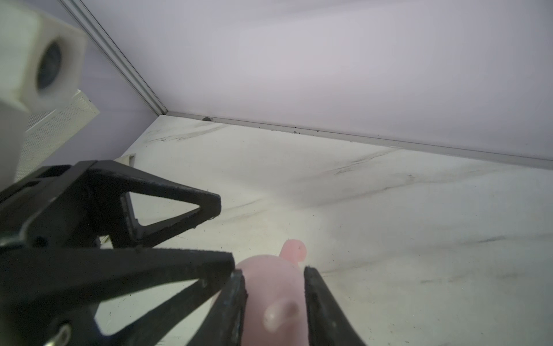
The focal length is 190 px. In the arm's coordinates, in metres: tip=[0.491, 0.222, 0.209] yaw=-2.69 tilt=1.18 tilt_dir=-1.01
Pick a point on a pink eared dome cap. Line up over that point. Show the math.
Pink eared dome cap: at (271, 287)
Going straight down, the gripper lands at: (277, 282)
Error right in the image ≈ -0.003 m
Error up in the image ≈ -0.002 m
Image right, in the arm's axes = (cos(yaw), sin(yaw)) = (cos(-2.69), sin(-2.69)) = (-0.900, -0.436)
Image up, in the arm's axes = (-sin(yaw), cos(yaw)) = (0.436, -0.900)
Move = error right × image right + error up × image up = -0.003 × (-0.900, -0.436) + (-0.002) × (0.436, -0.900) = (0.002, 0.003) m
New position = tip + move = (0.491, 0.222) + (0.002, 0.003) = (0.493, 0.225) m
Length of the move = √(0.002² + 0.003²) = 0.004 m
Lined up before the move (within 0.02 m)? 0.004 < 0.02, so yes
